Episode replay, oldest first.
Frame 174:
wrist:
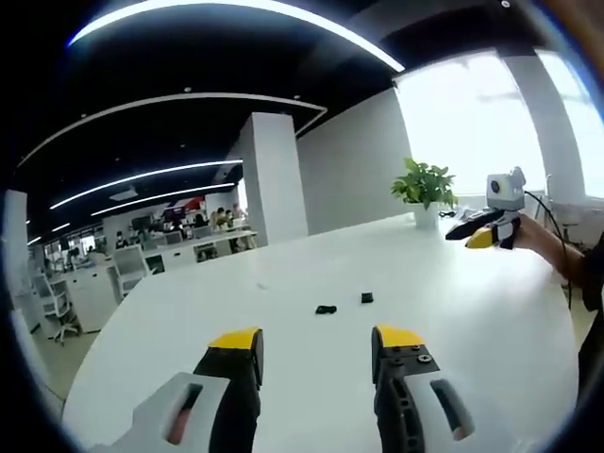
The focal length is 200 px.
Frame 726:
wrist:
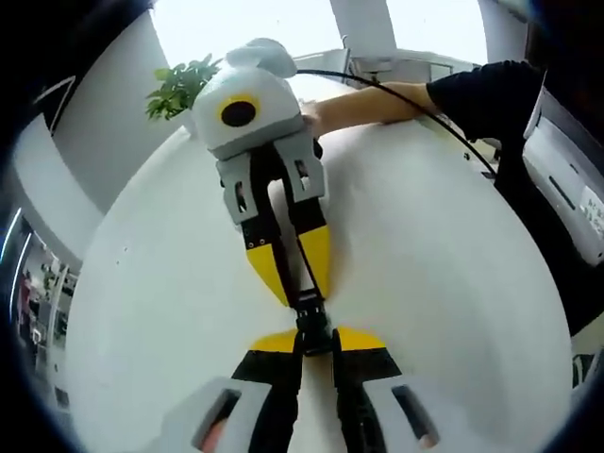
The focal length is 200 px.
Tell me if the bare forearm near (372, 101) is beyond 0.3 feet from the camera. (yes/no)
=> Yes.
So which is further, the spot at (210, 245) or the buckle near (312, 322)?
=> The spot at (210, 245).
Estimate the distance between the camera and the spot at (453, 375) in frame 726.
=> 0.3 feet.
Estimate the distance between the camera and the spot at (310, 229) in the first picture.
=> 13.6 feet.
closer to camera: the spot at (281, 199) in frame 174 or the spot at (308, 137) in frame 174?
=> The spot at (281, 199) in frame 174.
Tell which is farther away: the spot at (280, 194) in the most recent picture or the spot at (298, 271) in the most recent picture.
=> The spot at (280, 194) in the most recent picture.
